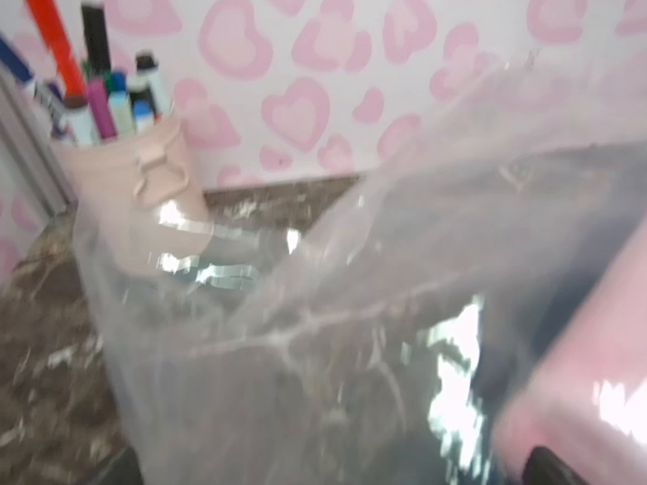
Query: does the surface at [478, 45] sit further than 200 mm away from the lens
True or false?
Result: true
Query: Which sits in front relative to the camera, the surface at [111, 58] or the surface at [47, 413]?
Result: the surface at [47, 413]
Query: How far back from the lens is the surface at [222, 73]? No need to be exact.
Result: 411 mm
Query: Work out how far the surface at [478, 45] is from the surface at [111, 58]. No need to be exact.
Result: 366 mm
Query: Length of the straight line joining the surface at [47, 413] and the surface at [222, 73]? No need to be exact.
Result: 313 mm
